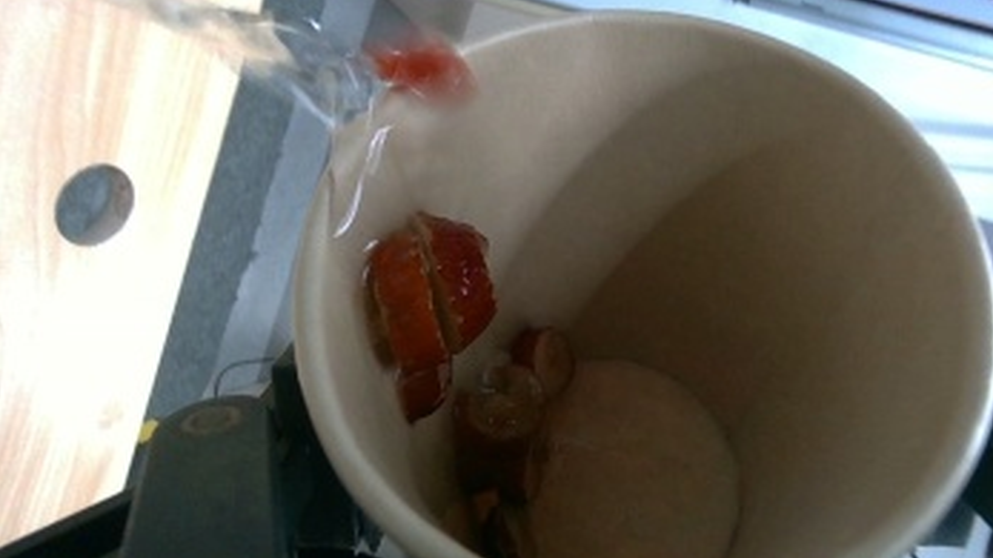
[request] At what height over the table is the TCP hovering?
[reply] The drop is 12.3in.
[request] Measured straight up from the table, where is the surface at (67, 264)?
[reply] It's 0.0in up.
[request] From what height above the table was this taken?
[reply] The camera is at 12.7in.
